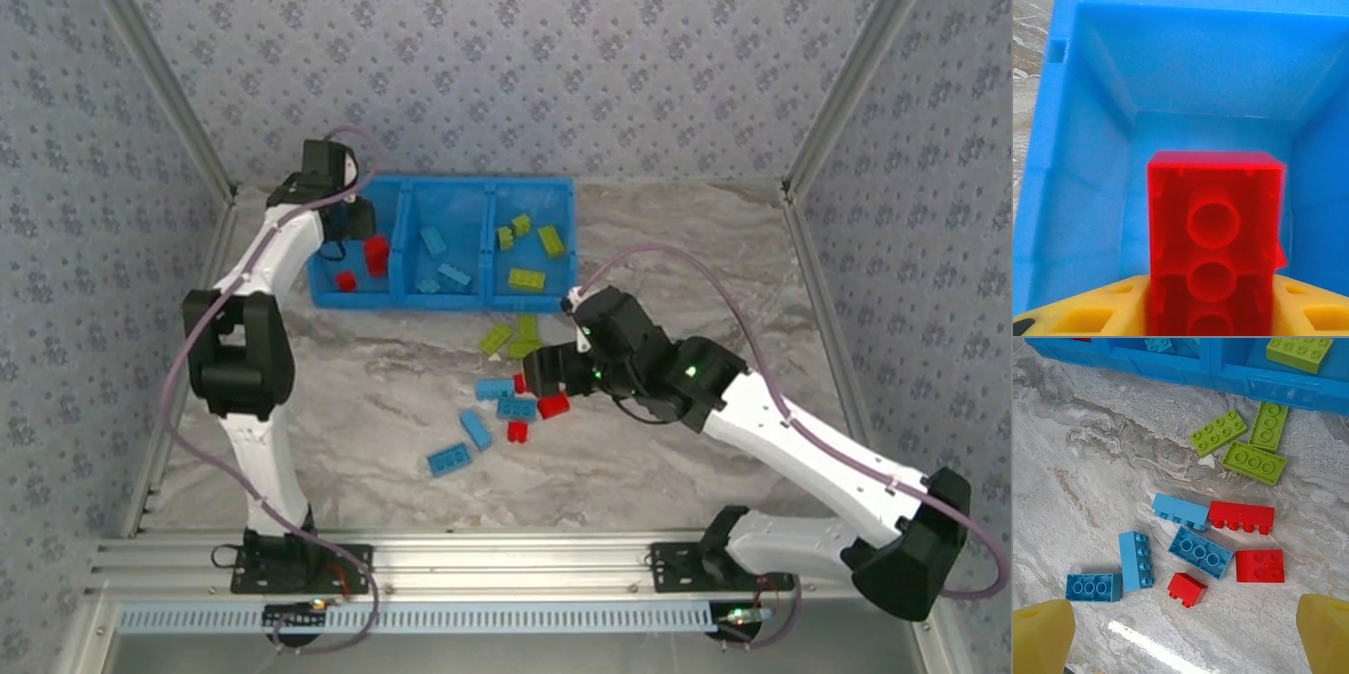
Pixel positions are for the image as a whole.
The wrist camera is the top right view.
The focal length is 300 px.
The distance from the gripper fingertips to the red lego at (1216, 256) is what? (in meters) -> ~0.026 meters.
